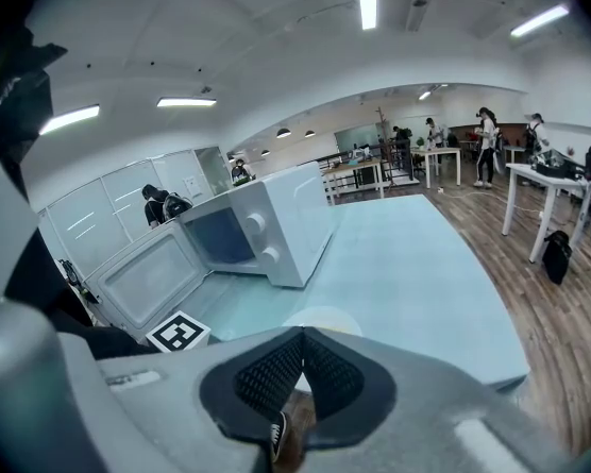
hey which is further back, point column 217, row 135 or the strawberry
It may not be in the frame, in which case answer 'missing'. missing
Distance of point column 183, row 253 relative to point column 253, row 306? about 0.341 meters
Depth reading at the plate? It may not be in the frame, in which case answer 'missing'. about 0.270 meters
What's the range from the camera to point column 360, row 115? about 3.602 meters
